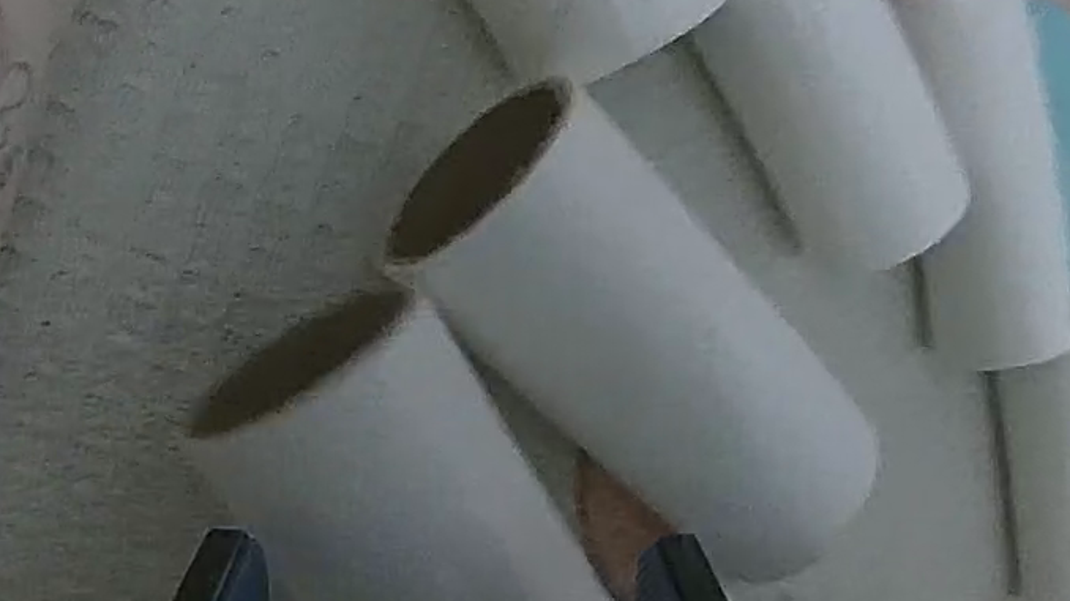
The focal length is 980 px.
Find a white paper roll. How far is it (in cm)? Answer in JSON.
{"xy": [561, 253], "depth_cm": 14.6}
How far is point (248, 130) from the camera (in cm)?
16.3
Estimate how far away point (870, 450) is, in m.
0.185
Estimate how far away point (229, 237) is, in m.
0.161
